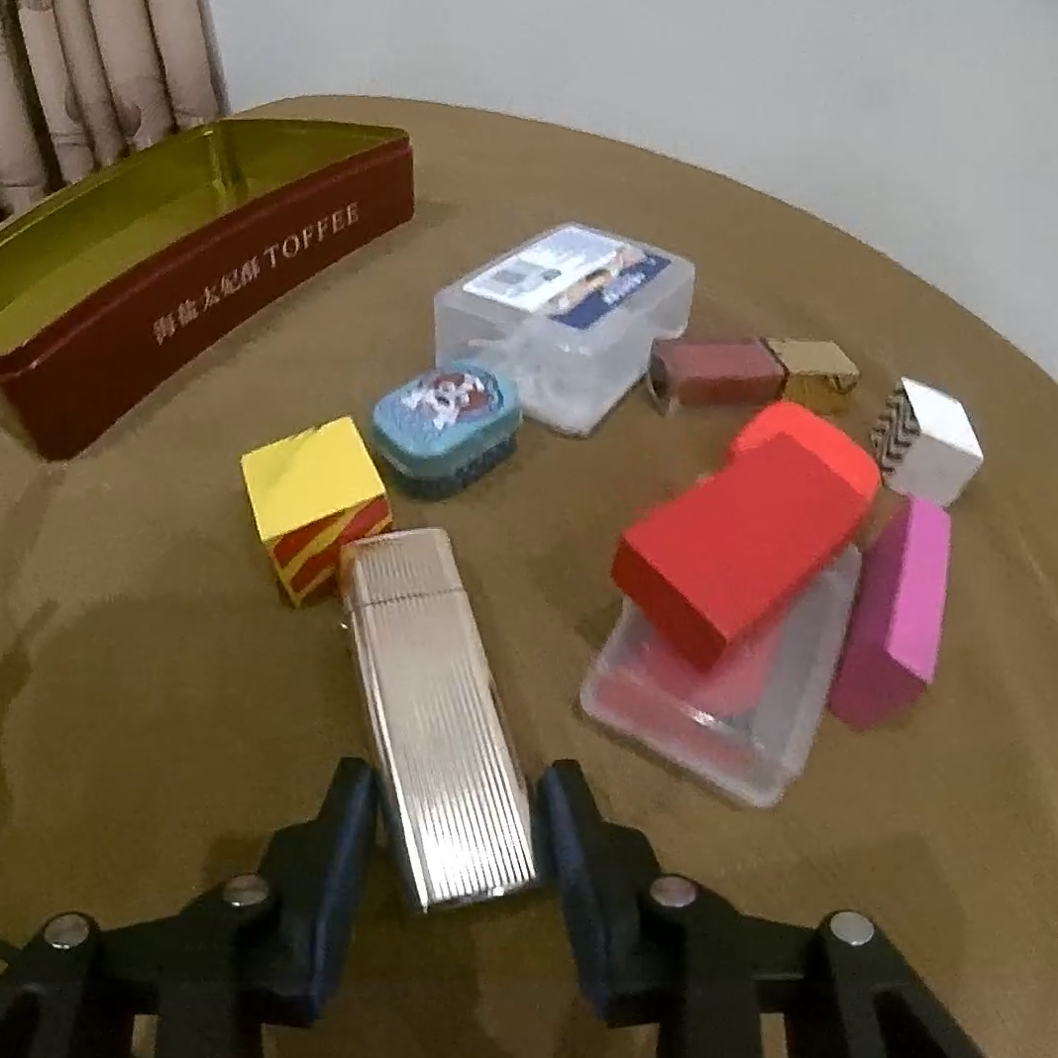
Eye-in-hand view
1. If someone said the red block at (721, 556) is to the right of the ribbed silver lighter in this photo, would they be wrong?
no
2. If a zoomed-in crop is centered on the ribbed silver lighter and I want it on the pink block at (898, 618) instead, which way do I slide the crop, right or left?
right
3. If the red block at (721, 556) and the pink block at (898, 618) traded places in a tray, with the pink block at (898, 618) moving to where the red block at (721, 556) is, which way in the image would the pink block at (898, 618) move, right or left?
left
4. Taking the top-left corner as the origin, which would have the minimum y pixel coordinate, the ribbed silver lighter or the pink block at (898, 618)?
the pink block
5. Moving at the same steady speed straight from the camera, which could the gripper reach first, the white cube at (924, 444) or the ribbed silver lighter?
the ribbed silver lighter
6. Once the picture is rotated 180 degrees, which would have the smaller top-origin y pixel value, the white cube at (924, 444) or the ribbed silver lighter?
the ribbed silver lighter
